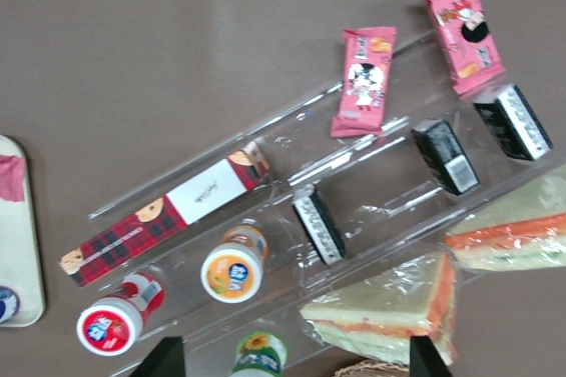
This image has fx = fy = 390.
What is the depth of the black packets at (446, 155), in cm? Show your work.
Actual size ≈ 3.5 cm
Edge pixels: (429, 165), (461, 147)
Size in the image = √((461 − 429)² + (165 − 147)²) = 37 px
Distance from the camera = focal length × actual size / size in the image = 390 × 3.5 / 37 = 36.9 cm
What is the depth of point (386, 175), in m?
0.506
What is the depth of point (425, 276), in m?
0.335
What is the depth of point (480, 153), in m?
0.491
